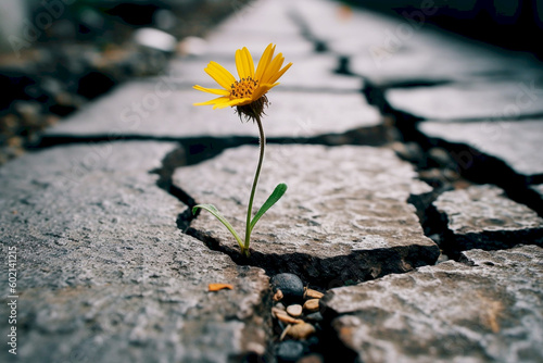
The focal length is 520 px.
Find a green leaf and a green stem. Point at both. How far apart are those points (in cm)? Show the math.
Green leaf: at (219, 218), depth: about 22.7 cm
Green stem: at (254, 186), depth: about 22.6 cm
Difference in the image plane: about 2.1 cm
Depth difference = 22.7 - 22.6 = 0.1 cm
Total distance = sqrt(difference in the image plane^2 + depth difference^2) = sqrt(2.1^2 + 0.1^2) = 2.1 cm
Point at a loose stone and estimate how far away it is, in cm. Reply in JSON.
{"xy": [288, 286], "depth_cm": 22.4}
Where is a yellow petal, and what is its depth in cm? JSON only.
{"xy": [264, 61], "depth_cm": 21.7}
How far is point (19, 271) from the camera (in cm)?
21.9
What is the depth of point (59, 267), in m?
0.22
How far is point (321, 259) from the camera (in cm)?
23.6
